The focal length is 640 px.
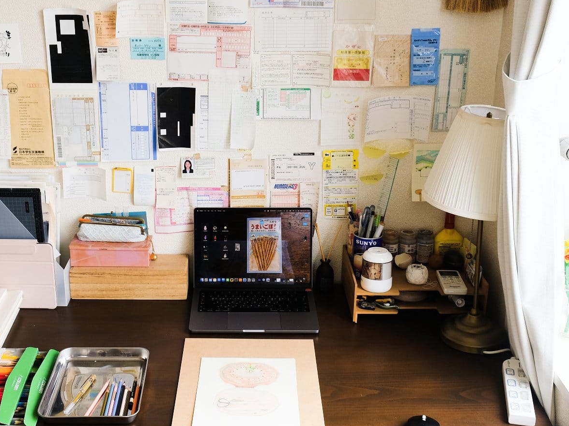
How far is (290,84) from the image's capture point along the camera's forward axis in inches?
74.9

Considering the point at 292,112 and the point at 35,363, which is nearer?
the point at 35,363

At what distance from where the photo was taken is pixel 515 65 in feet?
5.04

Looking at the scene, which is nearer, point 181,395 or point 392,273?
point 181,395

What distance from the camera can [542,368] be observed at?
5.16 feet

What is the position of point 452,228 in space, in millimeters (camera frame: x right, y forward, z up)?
(521, 2058, -47)

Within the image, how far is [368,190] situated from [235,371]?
73cm

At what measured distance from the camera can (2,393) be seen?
149cm

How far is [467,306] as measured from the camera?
6.28ft

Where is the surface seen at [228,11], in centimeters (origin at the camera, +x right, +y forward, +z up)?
(-16, 181, 59)

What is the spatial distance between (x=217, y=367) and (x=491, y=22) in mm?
1252

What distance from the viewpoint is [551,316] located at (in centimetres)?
156

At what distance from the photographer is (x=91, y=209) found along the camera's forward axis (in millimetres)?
1993

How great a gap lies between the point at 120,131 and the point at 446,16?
1.02 m

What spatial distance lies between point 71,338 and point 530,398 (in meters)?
1.17

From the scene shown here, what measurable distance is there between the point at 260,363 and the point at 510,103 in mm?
891

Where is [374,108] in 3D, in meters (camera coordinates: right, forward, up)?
(0.27, 1.94, 0.32)

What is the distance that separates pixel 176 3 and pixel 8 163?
718mm

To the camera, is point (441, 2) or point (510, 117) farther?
point (441, 2)

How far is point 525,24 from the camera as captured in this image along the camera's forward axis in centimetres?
150

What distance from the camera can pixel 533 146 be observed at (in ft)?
5.01
